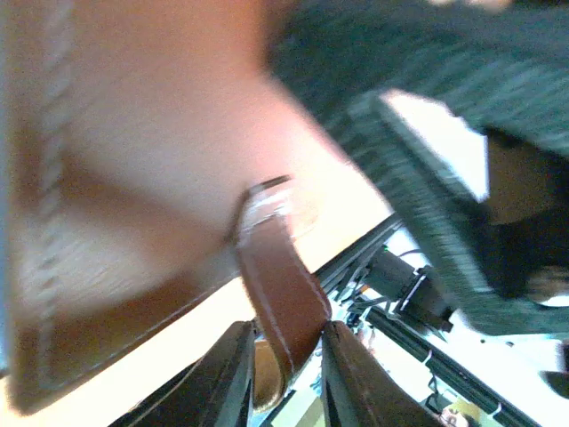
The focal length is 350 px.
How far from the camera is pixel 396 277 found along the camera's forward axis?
494mm

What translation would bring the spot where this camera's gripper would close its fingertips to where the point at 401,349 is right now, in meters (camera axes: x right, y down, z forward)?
(0.272, 0.273, 0.697)

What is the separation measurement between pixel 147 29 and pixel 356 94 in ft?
0.105

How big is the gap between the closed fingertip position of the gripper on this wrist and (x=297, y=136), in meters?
0.058

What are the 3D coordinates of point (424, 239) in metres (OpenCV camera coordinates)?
(0.029, 0.005, 0.070)

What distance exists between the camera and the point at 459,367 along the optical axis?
729mm

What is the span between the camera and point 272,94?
81 millimetres

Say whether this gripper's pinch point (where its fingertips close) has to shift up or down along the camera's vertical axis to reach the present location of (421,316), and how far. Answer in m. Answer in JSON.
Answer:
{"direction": "down", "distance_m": 0.098}

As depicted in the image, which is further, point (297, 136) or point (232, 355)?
point (297, 136)

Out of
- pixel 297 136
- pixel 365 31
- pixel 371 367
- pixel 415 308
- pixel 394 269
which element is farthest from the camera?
pixel 394 269

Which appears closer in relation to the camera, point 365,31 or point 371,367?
point 365,31

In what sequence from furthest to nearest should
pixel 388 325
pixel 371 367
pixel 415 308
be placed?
pixel 388 325 > pixel 415 308 > pixel 371 367

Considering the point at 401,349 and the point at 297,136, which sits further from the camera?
the point at 401,349

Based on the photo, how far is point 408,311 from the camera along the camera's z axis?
18.30 inches

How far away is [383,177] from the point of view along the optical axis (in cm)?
6.4

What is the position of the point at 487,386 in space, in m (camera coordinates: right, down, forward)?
(0.422, 0.352, 0.705)

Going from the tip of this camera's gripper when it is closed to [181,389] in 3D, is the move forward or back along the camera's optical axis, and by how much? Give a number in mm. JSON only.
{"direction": "back", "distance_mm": 36}

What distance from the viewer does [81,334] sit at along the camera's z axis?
8.5 cm

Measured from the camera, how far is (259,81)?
75mm

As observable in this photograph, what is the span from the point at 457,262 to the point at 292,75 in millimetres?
49

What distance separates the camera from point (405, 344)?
0.772m

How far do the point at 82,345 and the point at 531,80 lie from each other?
0.106m

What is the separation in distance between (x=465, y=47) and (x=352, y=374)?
5.7 centimetres

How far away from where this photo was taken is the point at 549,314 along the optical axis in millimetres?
67

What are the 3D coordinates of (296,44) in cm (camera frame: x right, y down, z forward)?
(0.2, -2.5, 5.1)

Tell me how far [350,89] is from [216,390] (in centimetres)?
5.6

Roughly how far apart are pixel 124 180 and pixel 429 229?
59mm
